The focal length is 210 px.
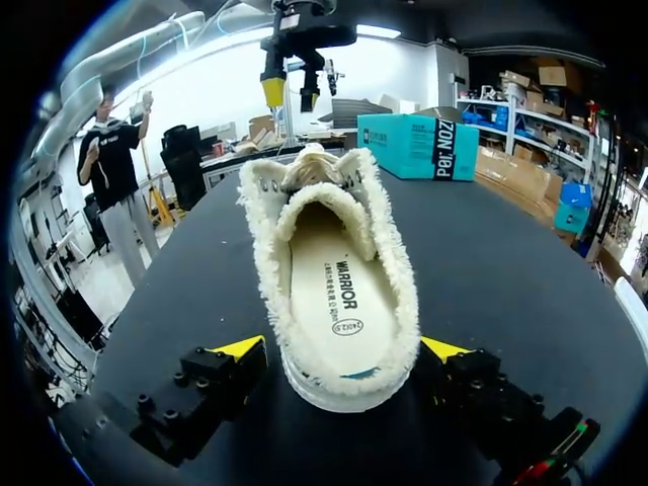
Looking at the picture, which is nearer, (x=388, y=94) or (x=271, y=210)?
(x=271, y=210)

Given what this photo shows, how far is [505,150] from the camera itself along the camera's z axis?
180.2cm

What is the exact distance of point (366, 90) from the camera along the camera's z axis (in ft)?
7.808

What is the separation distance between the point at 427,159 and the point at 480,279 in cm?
32.9

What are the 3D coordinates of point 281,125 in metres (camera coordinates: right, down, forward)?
(-0.393, -0.941, 1.260)

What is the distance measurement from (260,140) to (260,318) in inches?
60.09

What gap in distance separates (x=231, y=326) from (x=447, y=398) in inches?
5.97

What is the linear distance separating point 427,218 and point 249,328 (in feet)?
0.856

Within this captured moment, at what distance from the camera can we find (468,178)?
44.2 cm

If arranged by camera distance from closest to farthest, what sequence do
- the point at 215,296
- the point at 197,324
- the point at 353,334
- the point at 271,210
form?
the point at 353,334 → the point at 271,210 → the point at 197,324 → the point at 215,296

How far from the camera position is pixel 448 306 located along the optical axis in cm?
15.5

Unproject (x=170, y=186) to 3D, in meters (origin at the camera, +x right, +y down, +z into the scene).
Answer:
(-2.511, -1.071, 2.340)

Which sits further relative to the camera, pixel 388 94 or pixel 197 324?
pixel 388 94

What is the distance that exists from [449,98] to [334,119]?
1.913 metres

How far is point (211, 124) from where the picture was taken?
7.608 ft

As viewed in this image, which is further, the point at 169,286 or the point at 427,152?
the point at 427,152

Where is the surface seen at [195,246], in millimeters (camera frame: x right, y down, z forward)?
(-192, -15, 243)

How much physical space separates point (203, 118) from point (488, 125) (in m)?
4.065

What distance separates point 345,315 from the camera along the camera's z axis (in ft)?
0.289

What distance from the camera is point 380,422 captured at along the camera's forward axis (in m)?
0.091

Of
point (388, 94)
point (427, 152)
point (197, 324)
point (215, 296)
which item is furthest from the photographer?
point (388, 94)

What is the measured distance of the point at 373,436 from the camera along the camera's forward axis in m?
0.084

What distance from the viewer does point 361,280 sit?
0.334 feet
